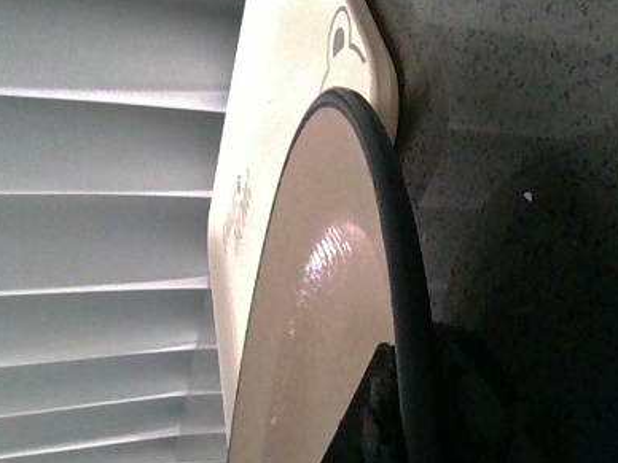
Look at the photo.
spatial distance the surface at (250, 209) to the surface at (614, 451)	16 inches
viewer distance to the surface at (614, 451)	5 inches
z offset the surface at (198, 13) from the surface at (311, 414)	12 inches
